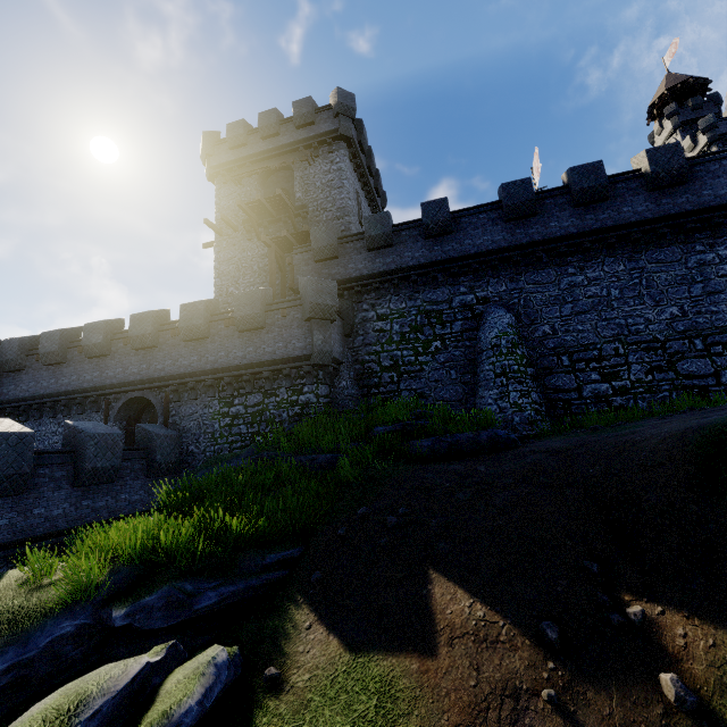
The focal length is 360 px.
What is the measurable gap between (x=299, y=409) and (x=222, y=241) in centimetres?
1525

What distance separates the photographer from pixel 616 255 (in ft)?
53.3

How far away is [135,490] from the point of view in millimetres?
14664

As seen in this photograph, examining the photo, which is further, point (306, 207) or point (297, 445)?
point (306, 207)

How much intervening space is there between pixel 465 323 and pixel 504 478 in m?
10.2

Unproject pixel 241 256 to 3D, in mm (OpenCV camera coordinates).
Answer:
(-8131, -7147, 24203)

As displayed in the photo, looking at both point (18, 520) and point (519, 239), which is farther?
point (519, 239)

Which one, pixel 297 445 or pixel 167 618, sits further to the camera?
pixel 297 445

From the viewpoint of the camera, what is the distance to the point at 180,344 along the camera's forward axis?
1784 centimetres

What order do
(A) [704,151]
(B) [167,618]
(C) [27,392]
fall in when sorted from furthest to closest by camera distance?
(A) [704,151] > (C) [27,392] > (B) [167,618]

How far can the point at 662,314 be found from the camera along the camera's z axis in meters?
15.5

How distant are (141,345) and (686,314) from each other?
24.8 m

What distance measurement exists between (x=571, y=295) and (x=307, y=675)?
1711 cm

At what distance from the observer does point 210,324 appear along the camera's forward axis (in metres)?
17.6

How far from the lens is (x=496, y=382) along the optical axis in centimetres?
1544

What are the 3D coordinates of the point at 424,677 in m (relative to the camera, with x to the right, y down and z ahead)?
(0.82, 4.23, 4.90)

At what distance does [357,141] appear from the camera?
84.3 ft

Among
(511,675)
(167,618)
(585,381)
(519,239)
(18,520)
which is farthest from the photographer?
(519,239)

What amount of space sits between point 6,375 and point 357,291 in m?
20.5

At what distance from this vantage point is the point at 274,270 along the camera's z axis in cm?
2148

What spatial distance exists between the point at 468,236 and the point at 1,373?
26.9 meters

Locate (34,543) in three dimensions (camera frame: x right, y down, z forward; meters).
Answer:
(-10.14, 5.55, 11.21)

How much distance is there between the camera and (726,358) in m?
14.6
